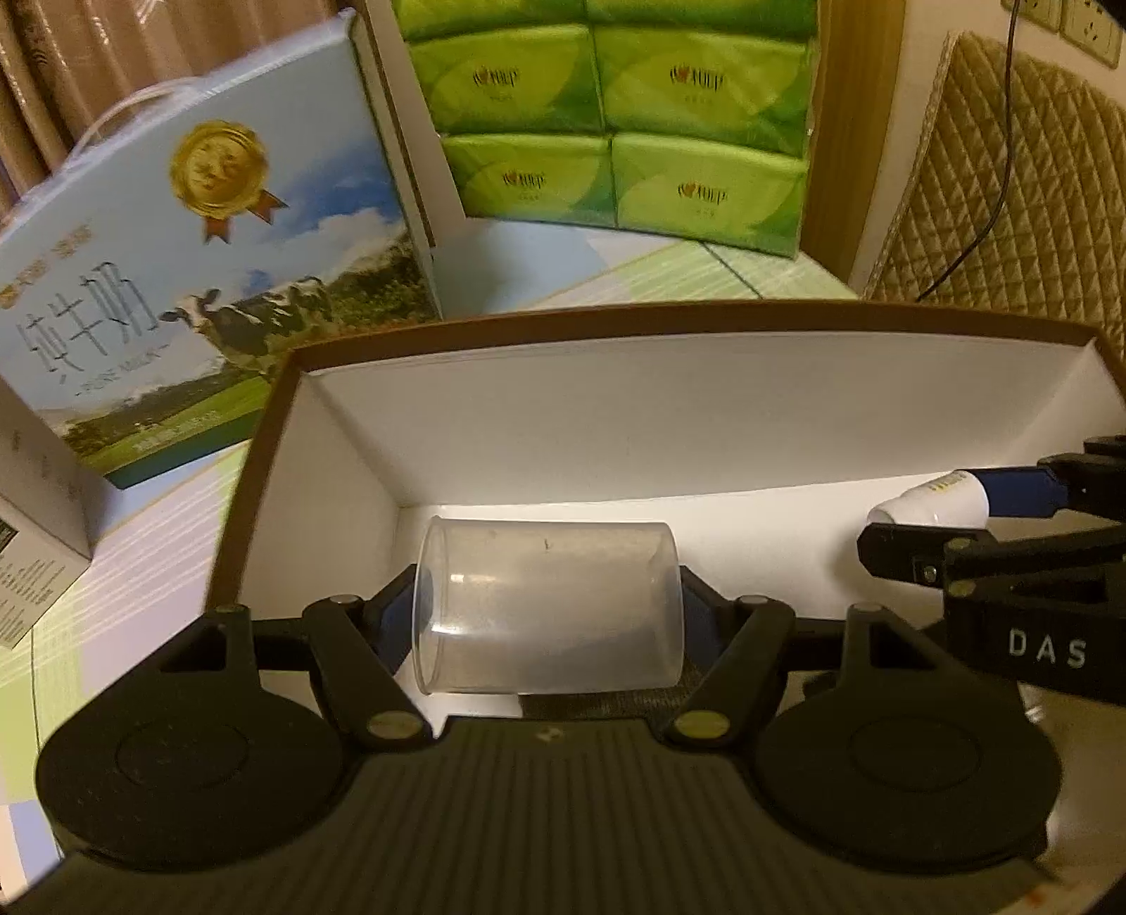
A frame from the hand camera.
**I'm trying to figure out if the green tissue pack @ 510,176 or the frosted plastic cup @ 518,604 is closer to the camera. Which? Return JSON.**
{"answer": "frosted plastic cup"}

